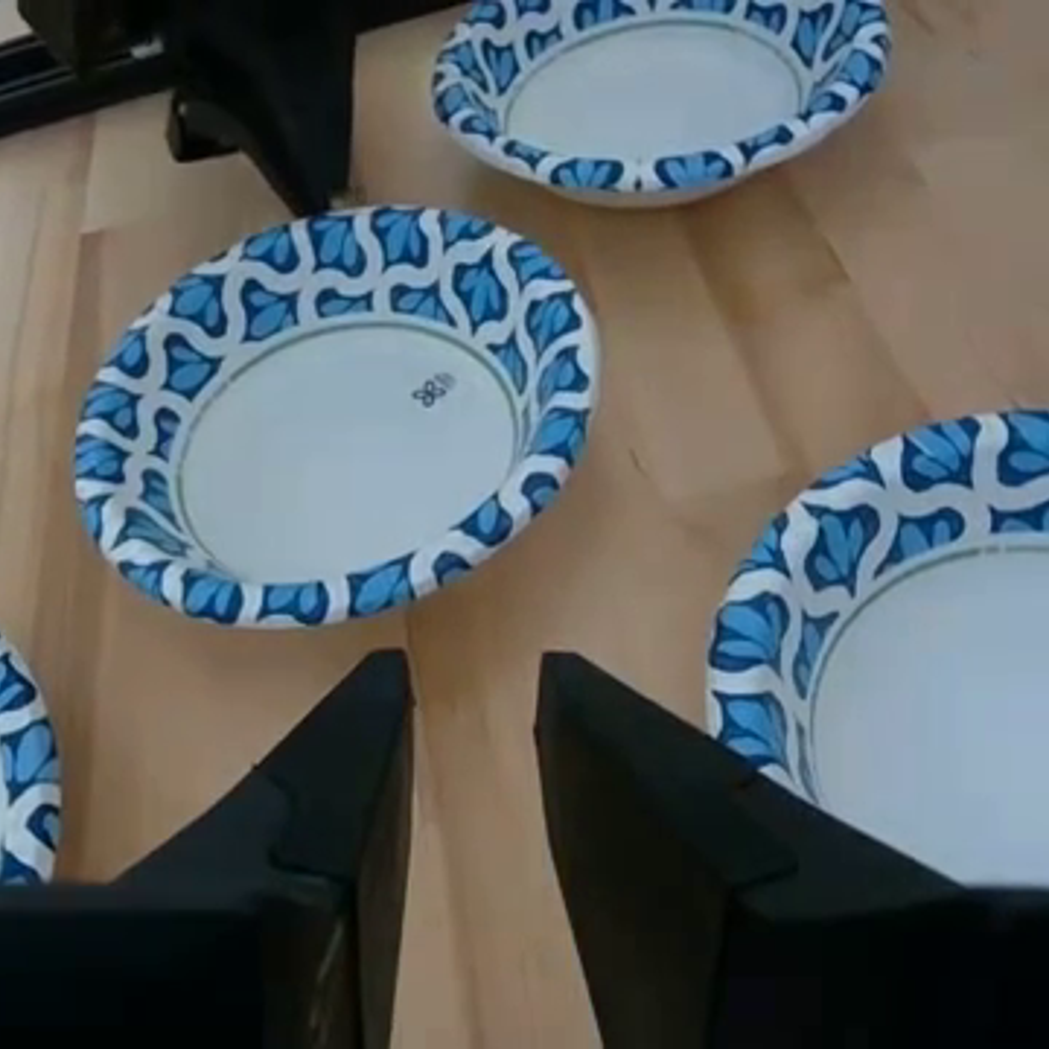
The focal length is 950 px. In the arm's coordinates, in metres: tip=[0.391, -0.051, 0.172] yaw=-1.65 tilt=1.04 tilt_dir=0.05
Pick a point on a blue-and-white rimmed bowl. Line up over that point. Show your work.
Blue-and-white rimmed bowl: pixel (625, 100)
Where the gripper would land: (602, 1017)
Gap right in the image ≈ 0.061 m
Gap up in the image ≈ 0.367 m
Image right, in the arm's axes = (cos(yaw), sin(yaw)) = (cos(-1.65), sin(-1.65)) = (-0.079, -0.997)
Image up, in the arm's axes = (-sin(yaw), cos(yaw)) = (0.997, -0.079)
Move = gap right × image right + gap up × image up = 0.061 × (-0.079, -0.997) + 0.367 × (0.997, -0.079) = (0.361, -0.090) m
New position = tip + move = (0.391, -0.051) + (0.361, -0.090) = (0.752, -0.141) m
Distance to move = √(0.361² + (-0.090)²) = 0.372 m
Lined up to begin with (within 0.02 m)? 0.372 ≥ 0.02, so no
